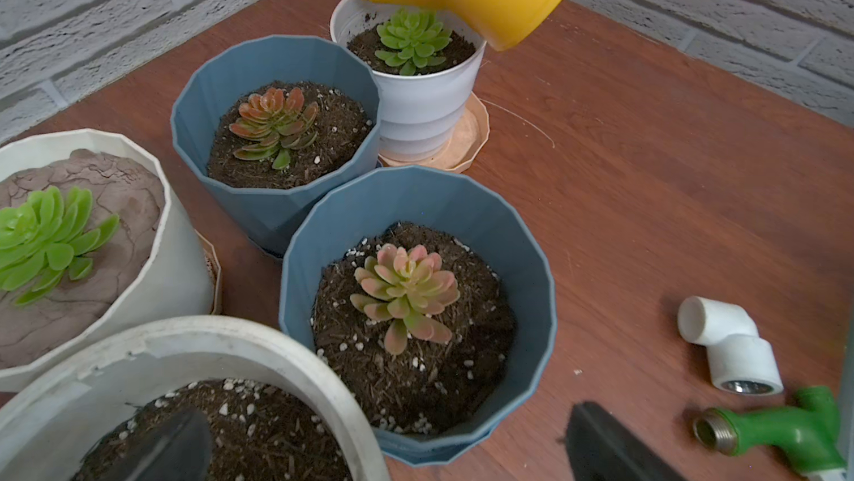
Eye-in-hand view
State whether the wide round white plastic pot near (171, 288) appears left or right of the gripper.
Left, I think.
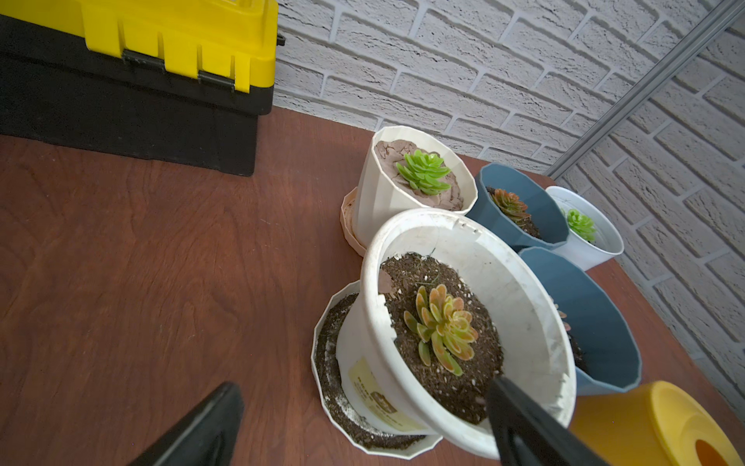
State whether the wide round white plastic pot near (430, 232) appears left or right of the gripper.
Right, I think.
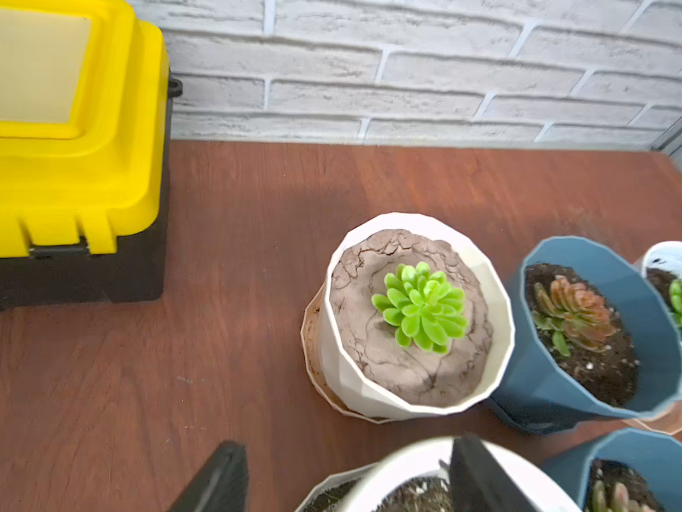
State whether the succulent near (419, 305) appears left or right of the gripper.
Right, I think.
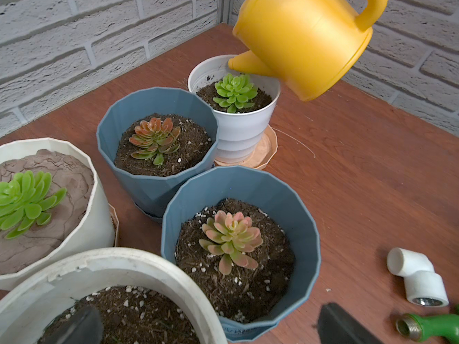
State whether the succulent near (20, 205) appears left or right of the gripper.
Left, I think.
